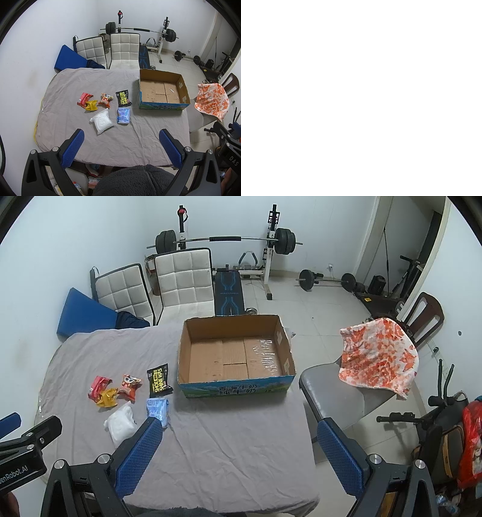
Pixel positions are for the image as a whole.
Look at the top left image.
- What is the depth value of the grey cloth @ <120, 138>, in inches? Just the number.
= 19.9
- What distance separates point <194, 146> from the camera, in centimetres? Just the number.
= 104.4
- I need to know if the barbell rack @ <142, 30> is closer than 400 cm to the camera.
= Yes.
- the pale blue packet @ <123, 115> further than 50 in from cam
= No.
